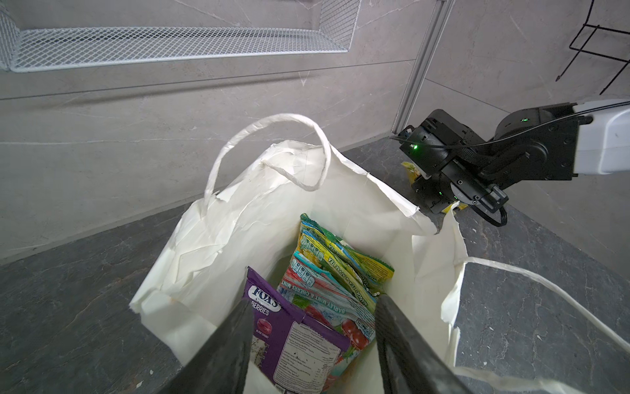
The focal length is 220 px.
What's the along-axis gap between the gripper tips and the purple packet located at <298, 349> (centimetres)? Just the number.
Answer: 7.3
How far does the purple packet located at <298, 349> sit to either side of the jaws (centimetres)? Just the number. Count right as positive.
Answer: -1.5
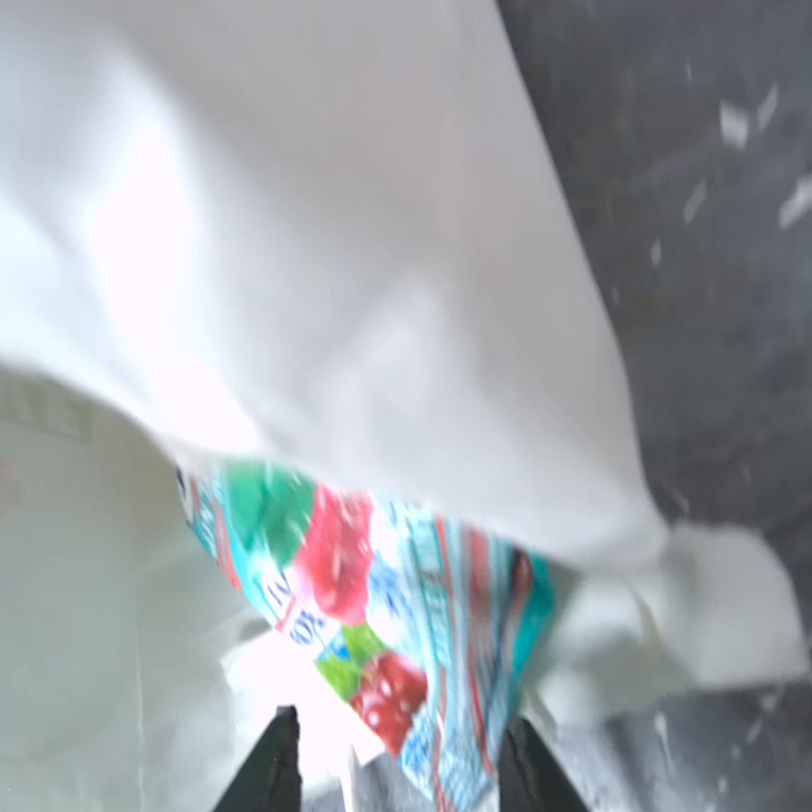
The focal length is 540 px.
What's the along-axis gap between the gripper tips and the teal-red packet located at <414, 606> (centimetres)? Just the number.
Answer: 2.6
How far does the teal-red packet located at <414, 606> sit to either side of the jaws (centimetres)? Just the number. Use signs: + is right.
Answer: 0.5
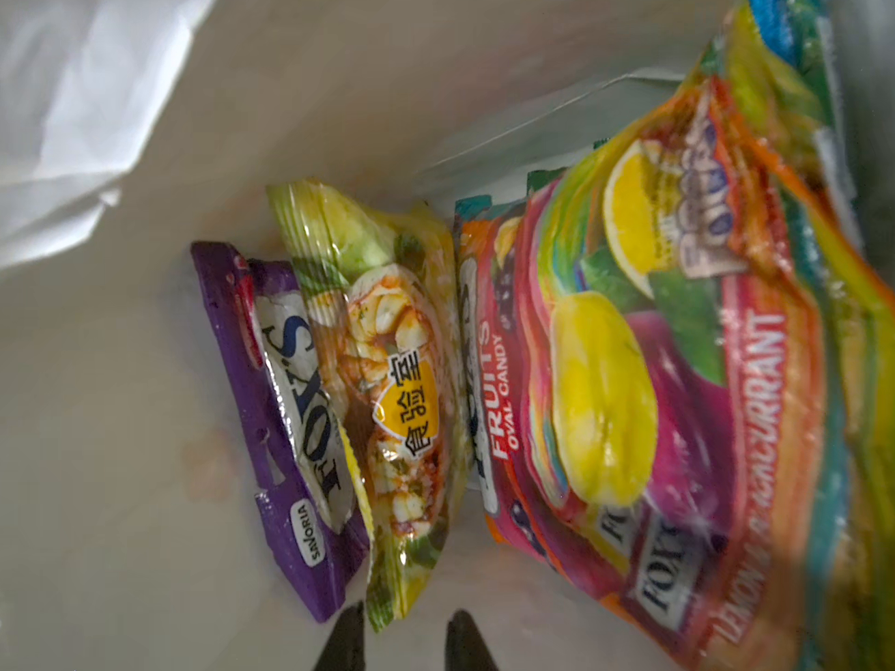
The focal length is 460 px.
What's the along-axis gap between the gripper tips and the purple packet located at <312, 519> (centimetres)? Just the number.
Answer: 7.0
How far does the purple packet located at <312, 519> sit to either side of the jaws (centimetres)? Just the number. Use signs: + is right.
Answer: -3.3
